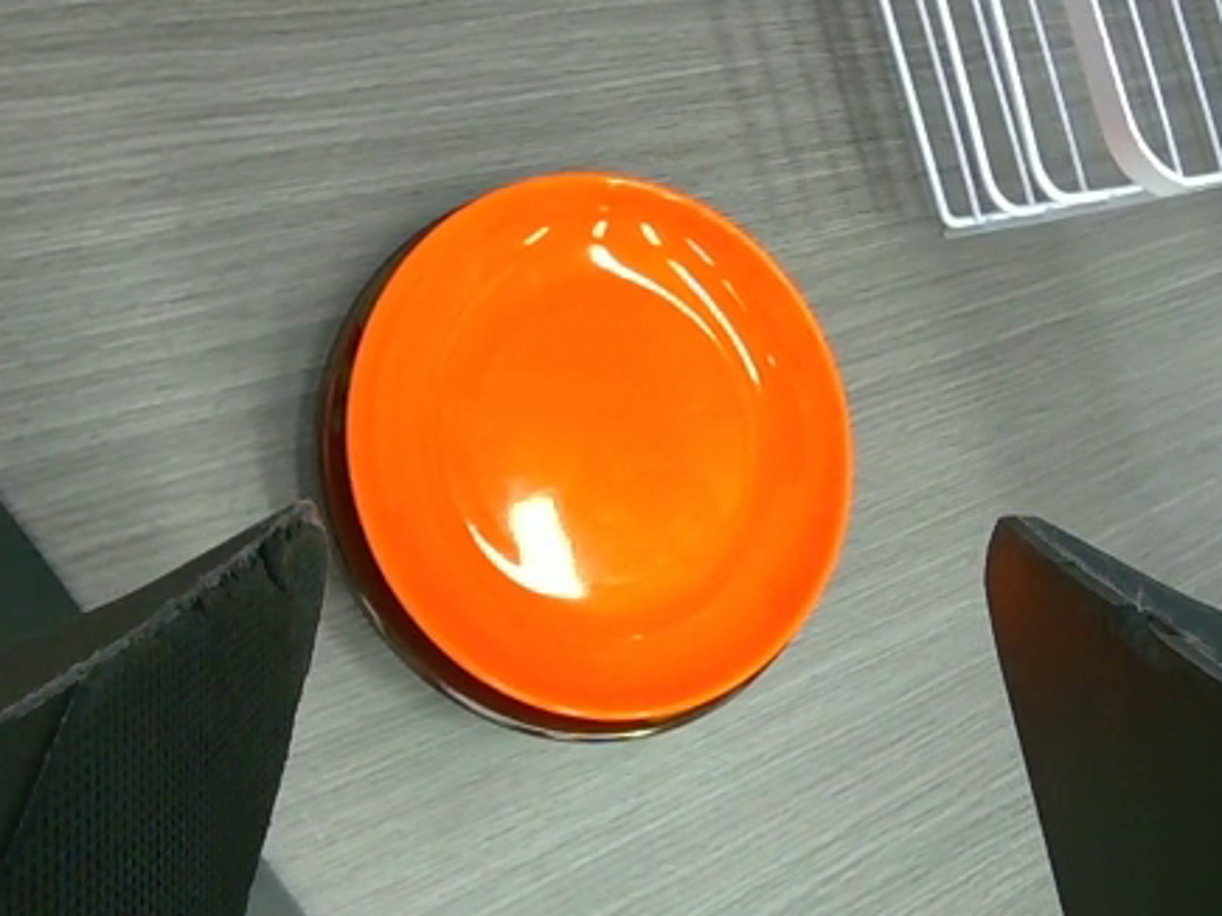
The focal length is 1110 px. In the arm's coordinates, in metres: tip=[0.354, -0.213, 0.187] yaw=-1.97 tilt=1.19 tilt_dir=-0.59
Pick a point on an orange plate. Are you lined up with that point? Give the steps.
Orange plate: pixel (596, 431)
Where the gripper would land if it went straight down: (425, 605)
Offset right in the picture ≈ 0.051 m
Offset up in the picture ≈ 0.052 m
Picture right, in the arm's axes = (cos(yaw), sin(yaw)) = (cos(-1.97), sin(-1.97)) = (-0.389, -0.921)
Picture up, in the arm's axes = (-sin(yaw), cos(yaw)) = (0.921, -0.389)
Move = offset right · picture right + offset up · picture up = 0.051 · (-0.389, -0.921) + 0.052 · (0.921, -0.389) = (0.028, -0.067) m
Goal = tip + move = (0.354, -0.213) + (0.028, -0.067) = (0.382, -0.280) m
Length of the move = √(0.028² + (-0.067)²) = 0.073 m
Lined up (within 0.02 m)? 0.073 ≥ 0.02, so no
